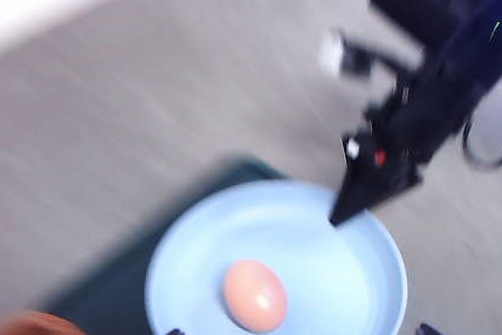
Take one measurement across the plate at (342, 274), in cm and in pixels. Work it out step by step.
Real size ≈ 19.9 cm
Opposite edges: (146, 292), (406, 292)
Size in pixels = 406 - 146 = 260 px
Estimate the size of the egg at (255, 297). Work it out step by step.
Real size ≈ 5.6 cm
Opposite edges: (255, 260), (255, 332)
Size in pixels = 332 - 260 = 72 px
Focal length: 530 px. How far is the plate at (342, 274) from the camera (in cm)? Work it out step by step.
Depth = focal length * real size / size in pixels = 530 * 19.9 / 260 = 40.6 cm
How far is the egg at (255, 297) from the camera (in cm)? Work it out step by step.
Depth = focal length * real size / size in pixels = 530 * 5.6 / 72 = 41.2 cm
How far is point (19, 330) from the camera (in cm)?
38.7
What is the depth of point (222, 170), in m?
0.588
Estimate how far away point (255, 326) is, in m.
0.404
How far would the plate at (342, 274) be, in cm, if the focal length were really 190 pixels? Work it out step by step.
Depth = focal length * real size / size in pixels = 190 * 19.9 / 260 = 14.5 cm
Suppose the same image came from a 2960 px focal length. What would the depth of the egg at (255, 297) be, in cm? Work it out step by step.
Depth = focal length * real size / size in pixels = 2960 * 5.6 / 72 = 230.2 cm
